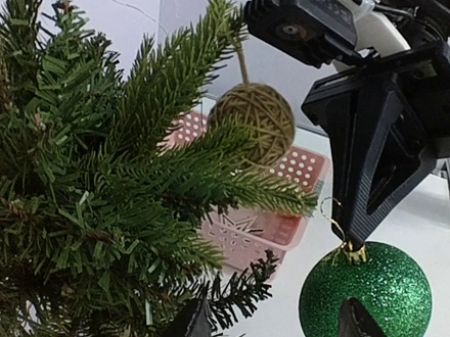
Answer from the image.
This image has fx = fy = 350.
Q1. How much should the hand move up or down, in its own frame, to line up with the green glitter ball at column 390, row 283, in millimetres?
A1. The up/down move of the end effector in its own frame that lines it up with the green glitter ball at column 390, row 283 is 46 millimetres down.

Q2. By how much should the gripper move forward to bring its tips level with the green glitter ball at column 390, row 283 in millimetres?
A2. Looks like 49 millimetres.

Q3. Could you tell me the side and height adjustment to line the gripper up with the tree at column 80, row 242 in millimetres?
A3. Move the gripper 71 millimetres left and 6 millimetres up.

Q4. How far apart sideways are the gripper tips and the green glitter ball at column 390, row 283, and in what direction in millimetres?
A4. Should be 56 millimetres right.

